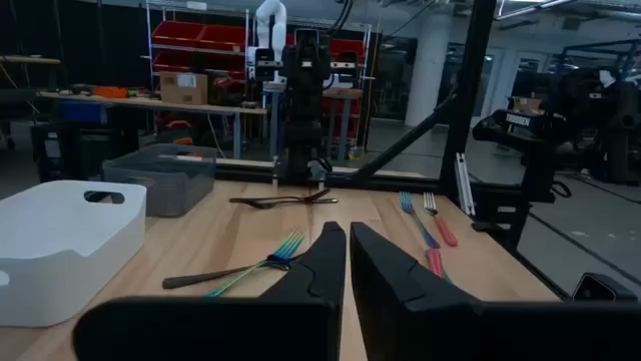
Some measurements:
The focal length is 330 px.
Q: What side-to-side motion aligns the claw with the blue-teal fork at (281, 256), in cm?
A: Left 6.8 centimeters.
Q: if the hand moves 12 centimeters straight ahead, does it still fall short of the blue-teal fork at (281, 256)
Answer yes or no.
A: Yes.
